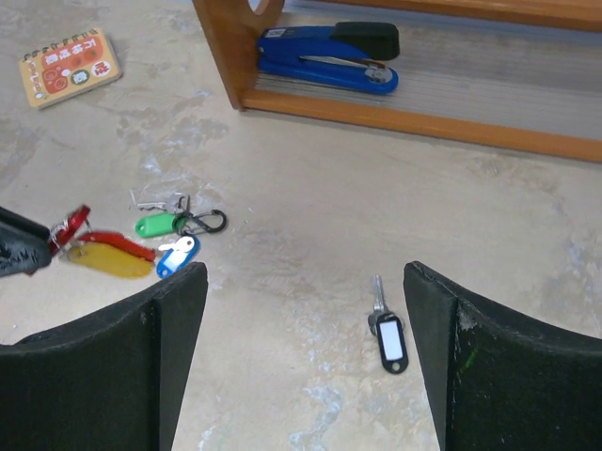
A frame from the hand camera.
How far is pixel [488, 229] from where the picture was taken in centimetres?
34 cm.
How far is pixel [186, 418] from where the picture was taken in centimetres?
30 cm.
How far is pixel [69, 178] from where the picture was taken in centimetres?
39 cm.
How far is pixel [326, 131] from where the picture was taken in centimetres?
39 cm.
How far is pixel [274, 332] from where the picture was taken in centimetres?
32 cm.
